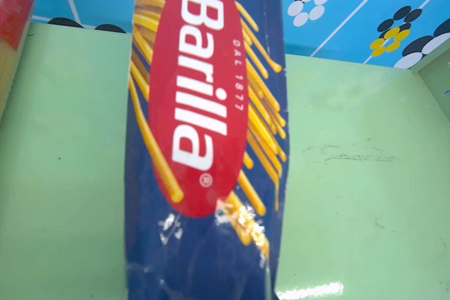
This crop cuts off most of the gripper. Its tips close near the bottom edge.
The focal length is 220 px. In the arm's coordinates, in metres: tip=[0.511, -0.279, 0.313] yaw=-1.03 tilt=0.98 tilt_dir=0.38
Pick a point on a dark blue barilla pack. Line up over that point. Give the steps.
Dark blue barilla pack: pixel (200, 119)
Going straight down, the gripper lands at: (190, 274)
Offset right in the picture ≈ -0.010 m (measured in the arm's xy plane; from this camera angle, the point appears right of the landing spot)
Offset up in the picture ≈ 0.043 m
Picture right, in the arm's axes = (cos(yaw), sin(yaw)) = (cos(-1.03), sin(-1.03)) = (0.515, -0.857)
Picture up, in the arm's axes = (-sin(yaw), cos(yaw)) = (0.857, 0.515)
Move = offset right × picture right + offset up × picture up = -0.010 × (0.515, -0.857) + 0.043 × (0.857, 0.515) = (0.032, 0.031) m
Target = tip + move = (0.511, -0.279) + (0.032, 0.031) = (0.543, -0.248) m
Distance to move = √(0.032² + 0.031²) = 0.045 m
Lined up already (within 0.02 m)? 0.045 ≥ 0.02, so no
